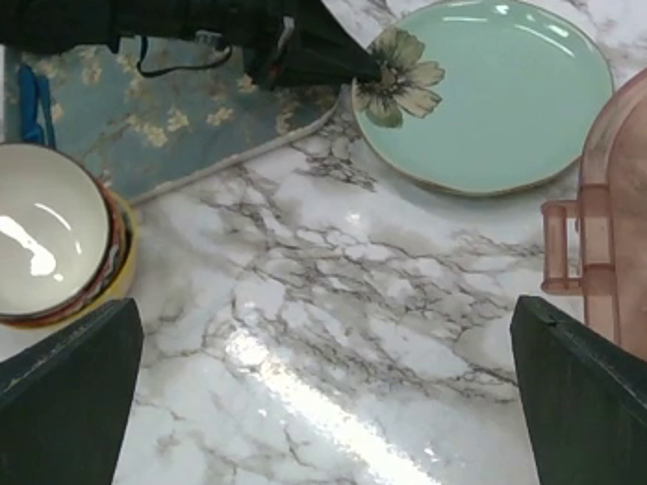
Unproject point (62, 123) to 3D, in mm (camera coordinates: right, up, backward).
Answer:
(-246, 113, -691)

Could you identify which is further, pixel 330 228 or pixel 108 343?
pixel 330 228

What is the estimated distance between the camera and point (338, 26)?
1.857ft

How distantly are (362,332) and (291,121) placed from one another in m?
0.210

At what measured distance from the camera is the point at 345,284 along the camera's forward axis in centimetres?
52.0

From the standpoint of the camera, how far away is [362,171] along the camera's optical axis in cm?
57.2

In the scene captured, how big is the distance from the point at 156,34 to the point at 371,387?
0.953ft

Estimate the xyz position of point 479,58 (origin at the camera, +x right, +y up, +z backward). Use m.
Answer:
(0.128, 0.152, -0.589)

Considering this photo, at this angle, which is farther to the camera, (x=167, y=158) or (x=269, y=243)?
(x=167, y=158)

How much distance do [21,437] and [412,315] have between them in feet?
1.338

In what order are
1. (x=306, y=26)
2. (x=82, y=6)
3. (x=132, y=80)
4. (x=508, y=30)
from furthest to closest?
(x=132, y=80), (x=508, y=30), (x=306, y=26), (x=82, y=6)

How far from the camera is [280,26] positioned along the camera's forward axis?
51.7 cm

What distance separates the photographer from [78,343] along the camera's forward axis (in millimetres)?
120

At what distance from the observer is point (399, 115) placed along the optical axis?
566 mm

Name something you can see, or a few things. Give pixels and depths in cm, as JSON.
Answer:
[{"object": "plate", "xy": [488, 87], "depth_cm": 57.4}]

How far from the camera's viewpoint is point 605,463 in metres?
0.093

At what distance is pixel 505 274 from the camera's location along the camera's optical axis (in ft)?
1.615

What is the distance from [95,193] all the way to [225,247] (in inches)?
4.57
